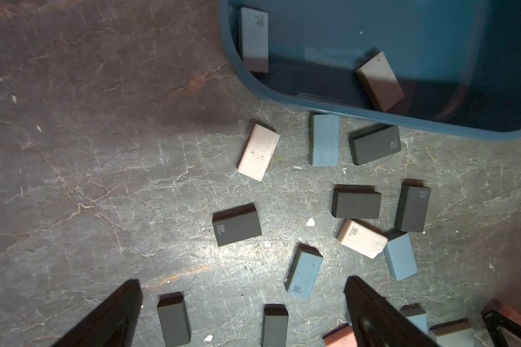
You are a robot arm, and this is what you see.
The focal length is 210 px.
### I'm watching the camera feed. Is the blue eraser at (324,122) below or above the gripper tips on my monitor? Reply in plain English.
The blue eraser at (324,122) appears above the gripper tips in the picture.

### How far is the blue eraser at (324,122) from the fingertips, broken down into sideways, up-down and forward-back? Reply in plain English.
The end effector reaches the blue eraser at (324,122) with its fingertips after moving 2.9 in to the right, 1.5 in up and 5.0 in forward.

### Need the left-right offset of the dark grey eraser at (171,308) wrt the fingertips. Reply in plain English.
Centering the tool tip on the dark grey eraser at (171,308) calls for a sideways translation of 2.8 in to the left.

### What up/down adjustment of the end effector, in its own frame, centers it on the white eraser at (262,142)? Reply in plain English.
For the arm to point straight at the white eraser at (262,142), its up/down shift in the gripper's own frame is 0.9 in up.

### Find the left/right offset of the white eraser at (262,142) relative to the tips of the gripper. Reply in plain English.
To be in line with the white eraser at (262,142), the fingertips should slide 0.7 in to the right.

